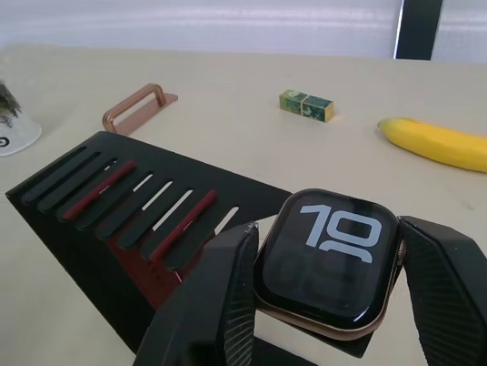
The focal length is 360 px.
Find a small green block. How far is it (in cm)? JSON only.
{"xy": [305, 105], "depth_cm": 46.6}
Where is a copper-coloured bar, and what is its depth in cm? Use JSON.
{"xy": [137, 106], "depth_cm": 51.1}
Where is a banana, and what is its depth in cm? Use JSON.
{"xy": [469, 146], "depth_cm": 37.4}
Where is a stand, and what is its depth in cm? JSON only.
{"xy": [117, 217], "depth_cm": 13.1}
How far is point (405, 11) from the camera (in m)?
0.679
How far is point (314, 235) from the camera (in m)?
0.098
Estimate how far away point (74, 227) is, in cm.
13.5
